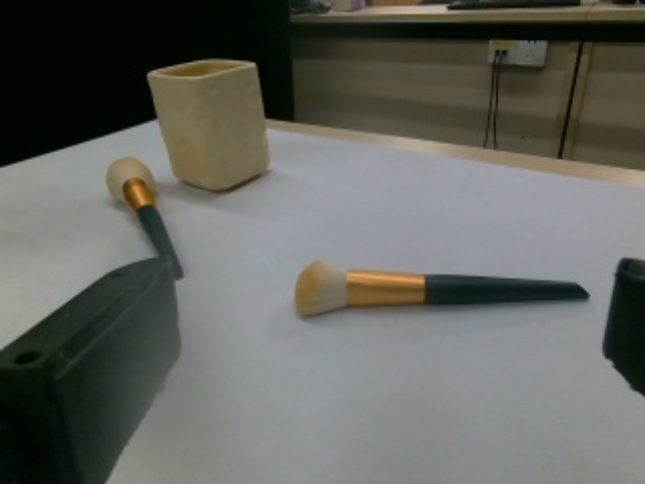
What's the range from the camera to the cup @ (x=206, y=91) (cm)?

The camera sees the cup @ (x=206, y=91) at a depth of 37.3 centimeters.

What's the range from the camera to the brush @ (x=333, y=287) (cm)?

The camera sees the brush @ (x=333, y=287) at a depth of 25.2 centimeters.

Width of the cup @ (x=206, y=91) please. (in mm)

From the image, the width of the cup @ (x=206, y=91) is estimated at 94 millimeters.

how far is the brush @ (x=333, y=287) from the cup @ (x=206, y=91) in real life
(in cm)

The estimated distance from the brush @ (x=333, y=287) to the cup @ (x=206, y=91) is 22.6 centimeters.

